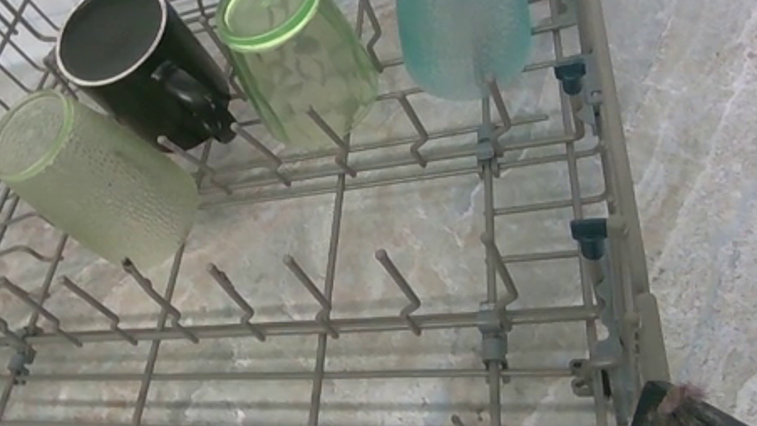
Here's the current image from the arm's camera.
Going by the photo, to move the light-green tumbler seen at (91, 178) to where the green tumbler seen at (295, 56) is, would you go right or left?
right
Which is it in the photo: is the black mug to the left or to the right of the green tumbler seen at (295, 56)?
left
Estimate the width of the light-green tumbler seen at (91, 178): is it below 0.2 m?
yes
in the photo, does the black mug have to go down or up to get to the light-green tumbler seen at (91, 178)?
down
From the light-green tumbler seen at (91, 178), is the green tumbler seen at (295, 56) down or up in the frame?
up
